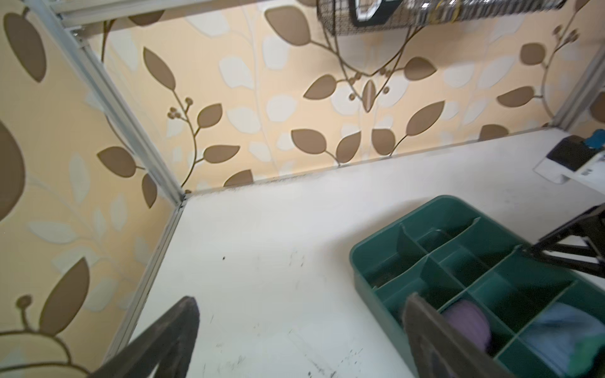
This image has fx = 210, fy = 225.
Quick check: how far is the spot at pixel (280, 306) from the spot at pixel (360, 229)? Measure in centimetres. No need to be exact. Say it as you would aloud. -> twenty-two centimetres
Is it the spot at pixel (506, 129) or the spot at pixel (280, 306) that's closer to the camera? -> the spot at pixel (280, 306)
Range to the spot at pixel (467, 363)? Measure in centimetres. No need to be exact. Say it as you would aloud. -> six centimetres
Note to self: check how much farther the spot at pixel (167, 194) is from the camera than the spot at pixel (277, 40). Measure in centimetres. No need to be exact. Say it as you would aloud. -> eighteen centimetres
